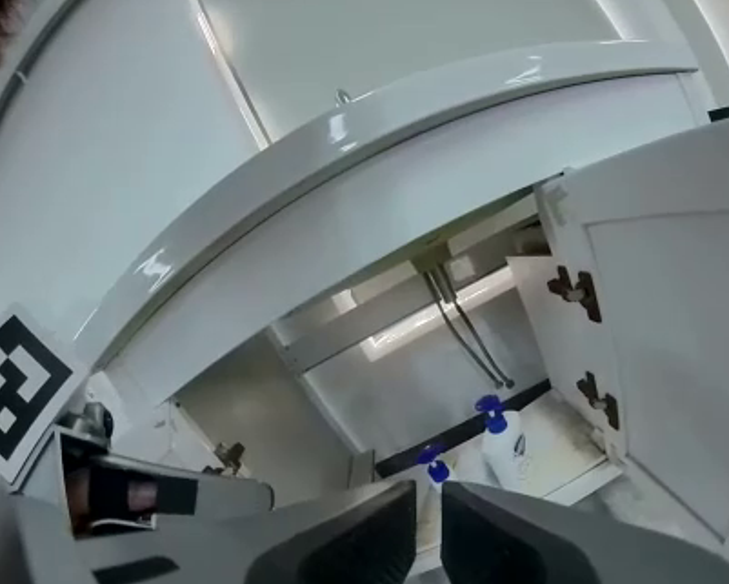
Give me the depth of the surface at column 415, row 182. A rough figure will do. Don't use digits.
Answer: two hundred sixty-five millimetres
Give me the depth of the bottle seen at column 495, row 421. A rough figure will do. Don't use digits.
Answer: three hundred thirty-two millimetres
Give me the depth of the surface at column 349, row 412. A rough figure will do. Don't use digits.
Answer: eight hundred three millimetres
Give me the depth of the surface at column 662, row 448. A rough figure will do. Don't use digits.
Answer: one hundred fifty-eight millimetres
